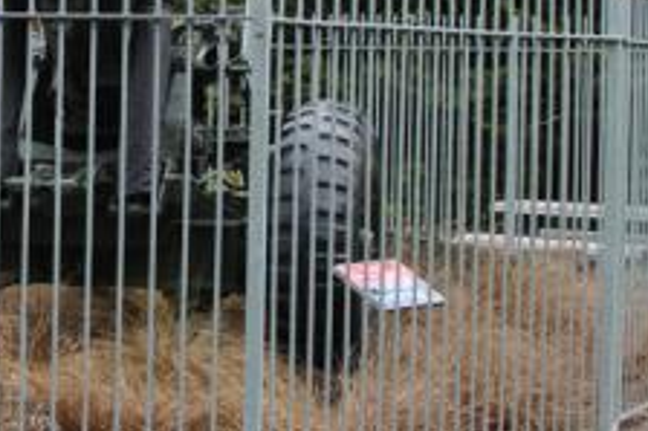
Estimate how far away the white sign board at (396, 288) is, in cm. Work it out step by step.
Edges: (334, 269), (444, 303)
Actual size ≈ 39.4 cm
Apparent size = √((444 − 334)² + (303 − 269)²) = 115 px
Focal length ≈ 1810 px
Distance from the camera = focal length × actual size ÷ apparent size = 1810 × 39.4 ÷ 115 = 620.1 cm
